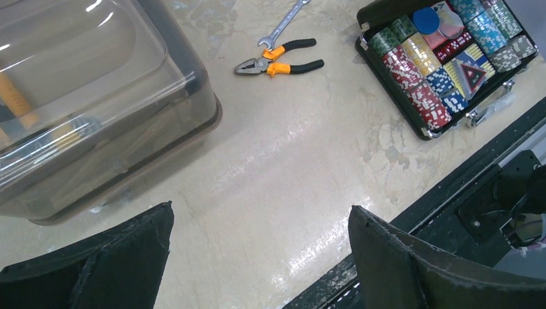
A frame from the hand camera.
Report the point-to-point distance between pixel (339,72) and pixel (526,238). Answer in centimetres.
42.4cm
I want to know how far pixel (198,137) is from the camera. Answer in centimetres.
32.6cm
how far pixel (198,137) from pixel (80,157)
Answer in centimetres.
12.1cm
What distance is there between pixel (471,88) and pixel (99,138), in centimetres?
54.4cm
